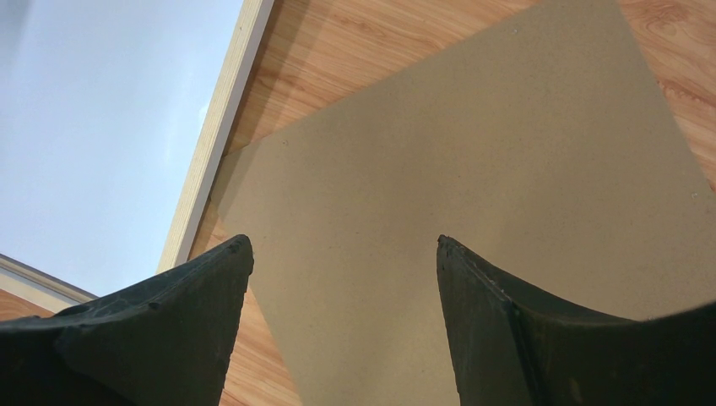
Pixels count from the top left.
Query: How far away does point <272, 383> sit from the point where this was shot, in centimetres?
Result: 34.8 cm
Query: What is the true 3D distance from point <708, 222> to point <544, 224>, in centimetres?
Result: 13.5 cm
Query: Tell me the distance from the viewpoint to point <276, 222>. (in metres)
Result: 0.345 m
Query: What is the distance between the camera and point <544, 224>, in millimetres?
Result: 321 mm
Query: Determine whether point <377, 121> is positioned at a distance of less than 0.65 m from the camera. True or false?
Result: true
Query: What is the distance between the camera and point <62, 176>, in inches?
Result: 13.8 in
